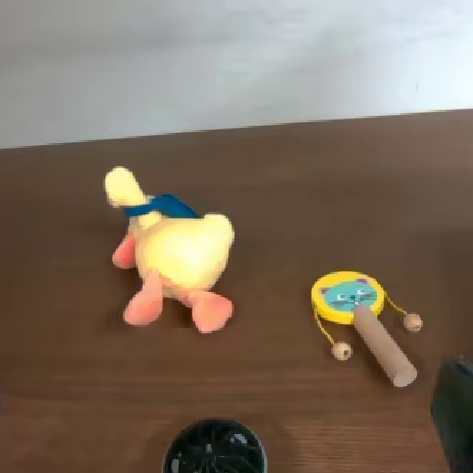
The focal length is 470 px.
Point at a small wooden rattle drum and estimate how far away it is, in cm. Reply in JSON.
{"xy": [349, 295], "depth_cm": 32.6}
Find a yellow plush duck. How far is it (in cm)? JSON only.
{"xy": [177, 247], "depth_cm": 33.6}
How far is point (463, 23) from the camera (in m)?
0.528
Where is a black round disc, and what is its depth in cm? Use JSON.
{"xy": [218, 449], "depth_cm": 23.4}
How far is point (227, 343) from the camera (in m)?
0.322
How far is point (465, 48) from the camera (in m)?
0.542
